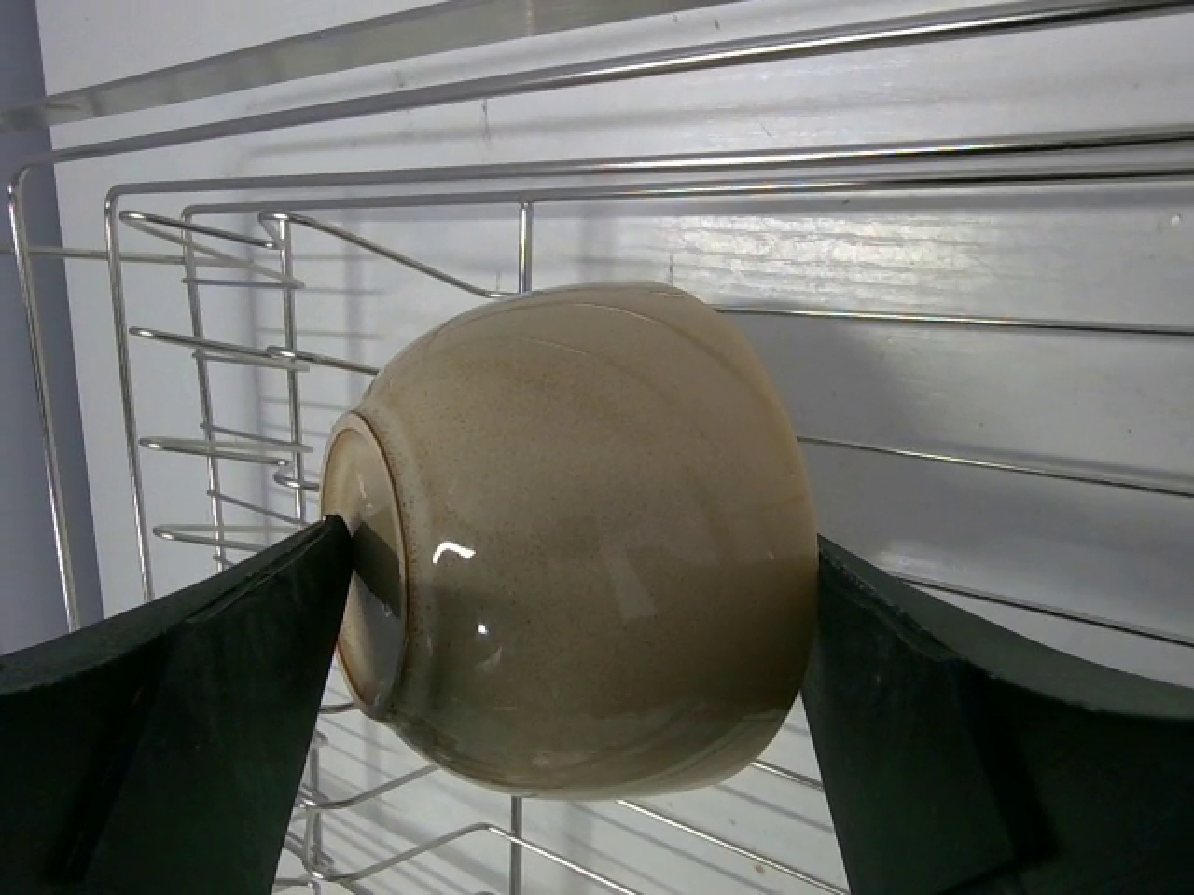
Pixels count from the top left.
(1) How wide should I open the fingers to get around the beige bowl? Use centimeters.
Solution: 8.1
(2) closer one? the beige bowl / the dish rack
Solution: beige bowl
